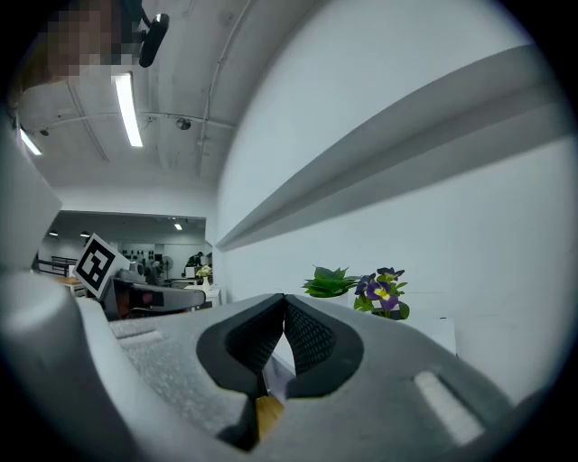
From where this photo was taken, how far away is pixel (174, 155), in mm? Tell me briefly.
The depth of pixel (174, 155) is 2122 millimetres.
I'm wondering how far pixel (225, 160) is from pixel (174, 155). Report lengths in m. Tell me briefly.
As the crow flies, pixel (174, 155) to pixel (225, 160) is 1.266 metres.
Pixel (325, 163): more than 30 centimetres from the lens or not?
yep
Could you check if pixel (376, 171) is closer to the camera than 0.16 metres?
nope
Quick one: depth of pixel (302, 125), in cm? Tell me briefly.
Along the camera's viewing axis, pixel (302, 125) is 44.8 centimetres out.
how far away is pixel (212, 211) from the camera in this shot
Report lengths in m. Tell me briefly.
Pixel (212, 211) has a depth from the camera of 2.828 metres.
